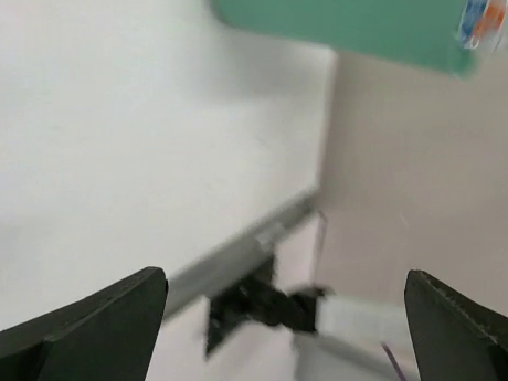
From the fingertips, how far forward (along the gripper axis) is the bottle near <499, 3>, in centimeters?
30.6 centimeters from the fingertips.
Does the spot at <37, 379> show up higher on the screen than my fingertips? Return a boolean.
False.
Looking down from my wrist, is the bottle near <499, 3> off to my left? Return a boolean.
false
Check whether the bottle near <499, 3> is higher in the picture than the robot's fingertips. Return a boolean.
True.
